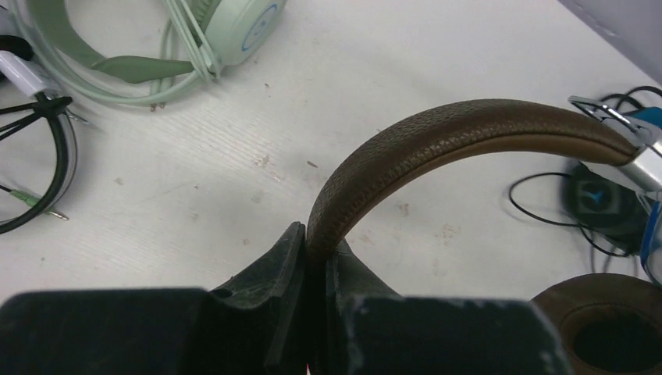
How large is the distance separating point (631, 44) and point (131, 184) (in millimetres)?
672

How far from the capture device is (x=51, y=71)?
0.947ft

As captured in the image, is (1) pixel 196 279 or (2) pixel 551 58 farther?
(2) pixel 551 58

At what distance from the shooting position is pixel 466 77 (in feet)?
1.38

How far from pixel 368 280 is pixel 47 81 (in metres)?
0.32

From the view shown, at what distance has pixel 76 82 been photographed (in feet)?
0.98

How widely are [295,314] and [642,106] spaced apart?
628mm

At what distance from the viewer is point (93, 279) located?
328 mm

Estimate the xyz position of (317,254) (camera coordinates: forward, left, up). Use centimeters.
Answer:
(10.4, 0.4, -1.9)

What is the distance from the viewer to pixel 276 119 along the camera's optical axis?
36.5cm

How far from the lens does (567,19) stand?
458 mm

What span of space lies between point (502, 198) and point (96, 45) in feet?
1.61

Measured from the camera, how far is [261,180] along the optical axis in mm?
364

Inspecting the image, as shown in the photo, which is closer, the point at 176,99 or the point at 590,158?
the point at 590,158

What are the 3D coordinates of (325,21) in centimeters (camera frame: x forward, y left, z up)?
(37.3, 0.4, 18.9)

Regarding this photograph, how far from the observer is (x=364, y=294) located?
0.07 m

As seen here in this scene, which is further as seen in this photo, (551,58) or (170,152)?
(551,58)
